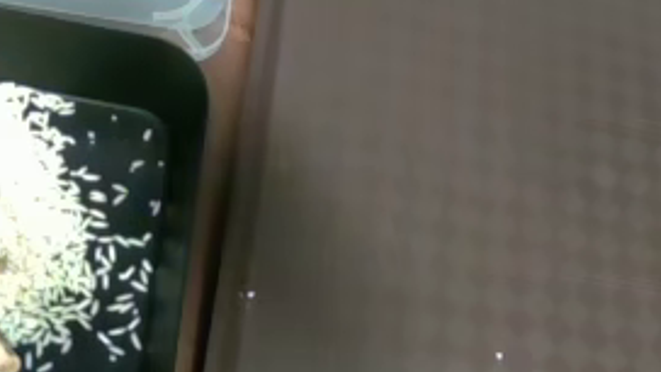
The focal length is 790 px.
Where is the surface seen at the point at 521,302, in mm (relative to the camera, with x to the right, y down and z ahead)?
(80, 50, 347)

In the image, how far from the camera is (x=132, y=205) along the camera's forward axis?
0.31 metres

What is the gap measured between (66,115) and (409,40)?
6.49 inches

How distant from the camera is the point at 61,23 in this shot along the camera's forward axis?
29.3cm

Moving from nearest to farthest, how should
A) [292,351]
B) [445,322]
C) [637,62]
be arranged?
[292,351], [445,322], [637,62]

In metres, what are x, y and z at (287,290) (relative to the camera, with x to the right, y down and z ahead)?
(-0.018, 0.042, 0.315)

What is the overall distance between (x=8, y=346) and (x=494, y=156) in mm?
227

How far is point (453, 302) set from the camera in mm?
337

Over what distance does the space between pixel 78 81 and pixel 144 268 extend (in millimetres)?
82

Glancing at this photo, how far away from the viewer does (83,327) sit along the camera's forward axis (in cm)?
28.4

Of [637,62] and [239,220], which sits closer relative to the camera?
[239,220]

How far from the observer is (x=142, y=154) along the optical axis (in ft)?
1.05

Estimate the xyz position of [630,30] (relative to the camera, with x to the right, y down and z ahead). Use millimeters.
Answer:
(151, -78, 433)

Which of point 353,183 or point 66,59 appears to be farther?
point 353,183

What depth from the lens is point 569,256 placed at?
364 mm

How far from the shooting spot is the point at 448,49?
0.39 meters

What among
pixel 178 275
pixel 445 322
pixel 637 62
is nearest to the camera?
pixel 178 275

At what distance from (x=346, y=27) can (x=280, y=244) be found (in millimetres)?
115

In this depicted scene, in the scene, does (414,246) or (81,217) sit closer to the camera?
(81,217)

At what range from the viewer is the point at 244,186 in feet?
1.07

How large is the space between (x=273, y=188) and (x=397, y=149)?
62 millimetres

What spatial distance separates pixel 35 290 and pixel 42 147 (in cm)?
6.0

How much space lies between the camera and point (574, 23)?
42.3 centimetres
